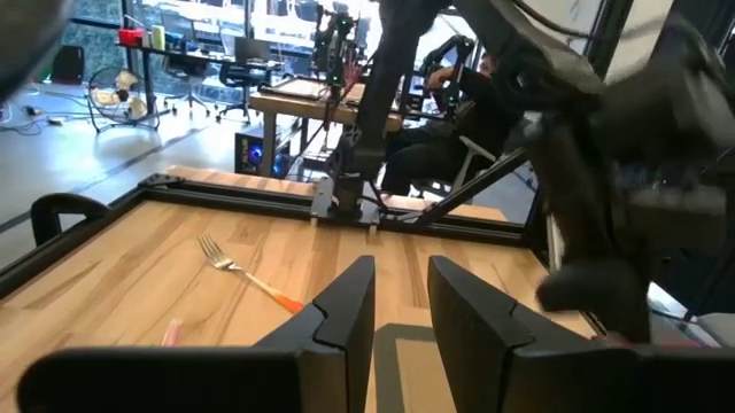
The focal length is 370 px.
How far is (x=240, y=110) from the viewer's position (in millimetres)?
4364

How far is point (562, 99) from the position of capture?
0.940 feet

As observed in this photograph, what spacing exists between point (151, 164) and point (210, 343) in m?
3.213

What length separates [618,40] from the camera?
571 millimetres

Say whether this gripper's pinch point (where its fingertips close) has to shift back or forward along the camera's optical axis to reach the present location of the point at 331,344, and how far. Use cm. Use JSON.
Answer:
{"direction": "back", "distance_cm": 5.1}

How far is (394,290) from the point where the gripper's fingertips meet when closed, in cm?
43.8

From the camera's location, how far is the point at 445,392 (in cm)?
38.5

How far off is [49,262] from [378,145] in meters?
0.483

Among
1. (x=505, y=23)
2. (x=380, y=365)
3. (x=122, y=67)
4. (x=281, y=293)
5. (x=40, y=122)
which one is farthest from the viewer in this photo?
(x=122, y=67)

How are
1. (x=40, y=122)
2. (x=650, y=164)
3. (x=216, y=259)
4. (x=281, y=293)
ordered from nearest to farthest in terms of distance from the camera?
(x=650, y=164)
(x=281, y=293)
(x=216, y=259)
(x=40, y=122)

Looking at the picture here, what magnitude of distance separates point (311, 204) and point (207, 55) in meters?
3.908

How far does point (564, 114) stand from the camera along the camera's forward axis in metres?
0.286

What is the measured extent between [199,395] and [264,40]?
14.416ft

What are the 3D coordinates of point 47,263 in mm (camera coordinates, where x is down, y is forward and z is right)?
(68, 471, -413)

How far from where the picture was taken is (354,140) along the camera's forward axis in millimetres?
611

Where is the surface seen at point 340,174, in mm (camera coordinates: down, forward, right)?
(-62, 655, -52)

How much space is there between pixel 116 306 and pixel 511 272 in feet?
1.885

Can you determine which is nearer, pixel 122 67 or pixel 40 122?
pixel 40 122

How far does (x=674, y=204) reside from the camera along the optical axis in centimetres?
26.3

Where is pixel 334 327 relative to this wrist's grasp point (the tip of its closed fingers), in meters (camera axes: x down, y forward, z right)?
(0.001, -0.045, -0.016)

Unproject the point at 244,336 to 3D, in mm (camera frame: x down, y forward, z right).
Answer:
(142, 415, -141)

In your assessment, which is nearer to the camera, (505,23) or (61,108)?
(505,23)

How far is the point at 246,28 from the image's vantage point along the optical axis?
153.15 inches

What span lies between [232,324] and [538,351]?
433 millimetres

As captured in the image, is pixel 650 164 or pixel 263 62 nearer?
pixel 650 164

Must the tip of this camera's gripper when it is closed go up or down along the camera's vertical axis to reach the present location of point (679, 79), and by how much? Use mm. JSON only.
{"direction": "up", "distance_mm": 103}

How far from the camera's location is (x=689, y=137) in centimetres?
24.0
